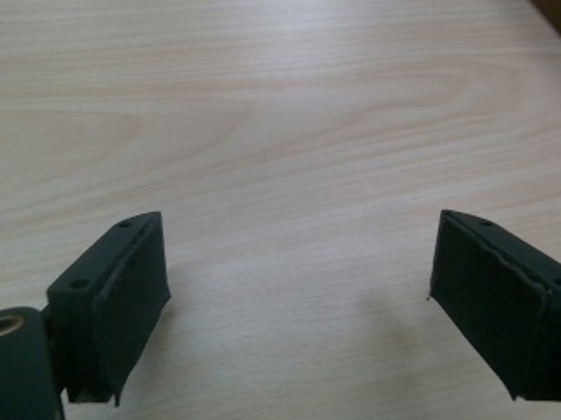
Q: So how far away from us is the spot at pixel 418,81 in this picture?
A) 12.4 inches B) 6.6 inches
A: B
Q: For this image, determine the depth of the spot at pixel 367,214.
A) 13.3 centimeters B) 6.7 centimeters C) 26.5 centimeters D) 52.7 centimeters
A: A
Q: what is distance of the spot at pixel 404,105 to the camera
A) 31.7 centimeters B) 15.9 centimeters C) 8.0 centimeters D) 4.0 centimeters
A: B
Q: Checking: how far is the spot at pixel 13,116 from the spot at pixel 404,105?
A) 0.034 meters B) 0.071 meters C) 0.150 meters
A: C
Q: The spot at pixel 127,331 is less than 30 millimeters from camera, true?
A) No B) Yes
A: A
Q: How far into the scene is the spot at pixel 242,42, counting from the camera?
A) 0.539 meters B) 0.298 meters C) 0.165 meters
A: C
